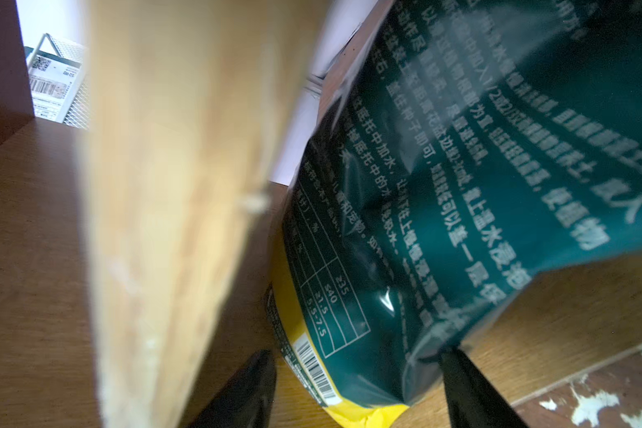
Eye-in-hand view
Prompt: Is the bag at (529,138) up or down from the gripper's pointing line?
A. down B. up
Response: B. up

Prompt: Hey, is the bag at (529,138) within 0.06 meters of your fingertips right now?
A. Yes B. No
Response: B. No

